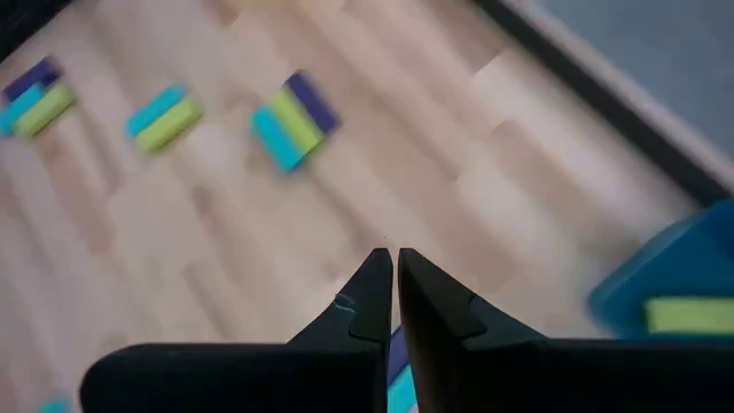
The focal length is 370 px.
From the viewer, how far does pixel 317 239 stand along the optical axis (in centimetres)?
36.4

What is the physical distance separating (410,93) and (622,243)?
232 mm

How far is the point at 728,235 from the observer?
277mm

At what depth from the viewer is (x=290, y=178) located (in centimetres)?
38.2

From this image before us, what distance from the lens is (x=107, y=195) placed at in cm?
42.4

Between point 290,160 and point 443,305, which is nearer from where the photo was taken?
point 443,305

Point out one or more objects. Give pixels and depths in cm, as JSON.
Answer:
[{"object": "green block", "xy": [688, 316], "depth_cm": 27.5}]

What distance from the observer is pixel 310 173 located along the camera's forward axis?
0.379m

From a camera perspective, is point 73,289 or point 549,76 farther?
point 73,289

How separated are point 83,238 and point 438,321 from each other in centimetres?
48.5

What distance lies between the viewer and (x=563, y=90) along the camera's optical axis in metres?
0.343

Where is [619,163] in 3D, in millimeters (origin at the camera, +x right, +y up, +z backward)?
(221, 36, -321)

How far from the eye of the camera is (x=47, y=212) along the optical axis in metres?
0.436

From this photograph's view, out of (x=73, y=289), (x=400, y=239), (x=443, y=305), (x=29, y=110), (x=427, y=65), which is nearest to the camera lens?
(x=443, y=305)

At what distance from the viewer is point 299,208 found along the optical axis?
14.71 inches

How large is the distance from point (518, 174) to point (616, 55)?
0.141 metres

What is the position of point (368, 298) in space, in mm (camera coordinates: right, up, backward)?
(1, -19, -74)

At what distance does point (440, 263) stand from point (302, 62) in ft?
0.850
